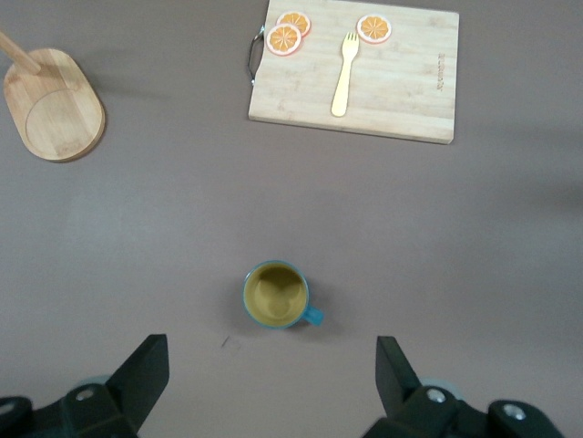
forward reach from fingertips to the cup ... 32.6 cm
